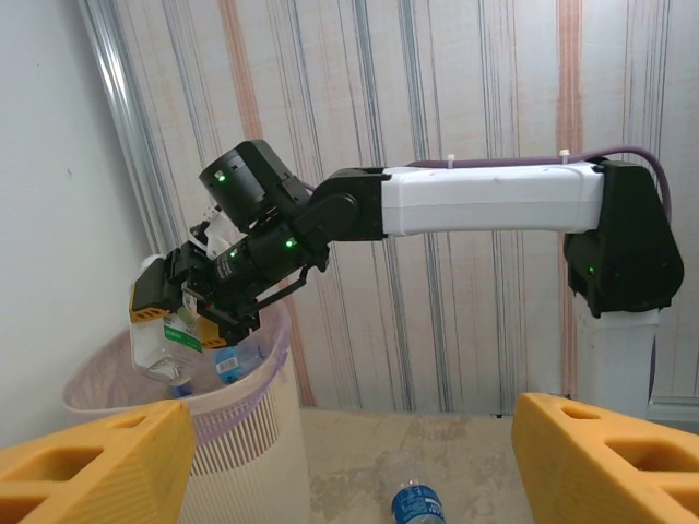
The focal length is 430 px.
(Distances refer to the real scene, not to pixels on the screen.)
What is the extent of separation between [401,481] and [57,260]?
2.250ft

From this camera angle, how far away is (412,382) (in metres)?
0.859

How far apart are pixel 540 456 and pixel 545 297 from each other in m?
0.725

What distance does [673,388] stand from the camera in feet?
2.376

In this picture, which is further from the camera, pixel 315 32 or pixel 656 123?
pixel 315 32

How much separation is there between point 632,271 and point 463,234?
39.6cm

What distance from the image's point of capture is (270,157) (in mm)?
392

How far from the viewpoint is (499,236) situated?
2.374 feet

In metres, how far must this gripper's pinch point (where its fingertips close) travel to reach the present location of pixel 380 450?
0.695

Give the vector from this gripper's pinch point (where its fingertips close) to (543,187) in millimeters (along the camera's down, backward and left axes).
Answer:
(-94, -259, -164)

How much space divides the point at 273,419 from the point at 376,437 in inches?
13.14

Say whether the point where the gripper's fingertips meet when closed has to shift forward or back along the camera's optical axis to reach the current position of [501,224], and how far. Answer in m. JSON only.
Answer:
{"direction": "forward", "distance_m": 0.276}

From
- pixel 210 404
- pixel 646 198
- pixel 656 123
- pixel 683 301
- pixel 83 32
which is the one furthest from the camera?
pixel 83 32

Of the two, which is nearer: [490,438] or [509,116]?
[509,116]

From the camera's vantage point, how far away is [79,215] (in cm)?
78.7

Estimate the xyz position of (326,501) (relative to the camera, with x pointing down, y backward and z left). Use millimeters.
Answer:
(366, -638, 29)

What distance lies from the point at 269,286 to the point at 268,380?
111 millimetres

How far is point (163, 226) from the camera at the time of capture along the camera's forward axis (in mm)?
888

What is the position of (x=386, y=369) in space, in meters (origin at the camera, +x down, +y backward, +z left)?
(0.224, -0.865, -0.083)

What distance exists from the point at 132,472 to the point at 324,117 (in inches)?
28.63

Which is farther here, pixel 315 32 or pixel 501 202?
pixel 315 32

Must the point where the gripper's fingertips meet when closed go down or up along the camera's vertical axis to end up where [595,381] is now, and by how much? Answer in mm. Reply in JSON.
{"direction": "down", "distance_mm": 83}

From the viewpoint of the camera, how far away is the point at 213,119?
2.604 feet

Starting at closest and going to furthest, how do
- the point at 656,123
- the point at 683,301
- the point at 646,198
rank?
the point at 646,198 < the point at 656,123 < the point at 683,301

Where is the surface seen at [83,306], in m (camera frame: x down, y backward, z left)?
(0.088, -0.790, 0.489)

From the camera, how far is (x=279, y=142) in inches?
30.53

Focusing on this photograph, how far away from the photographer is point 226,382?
0.596m
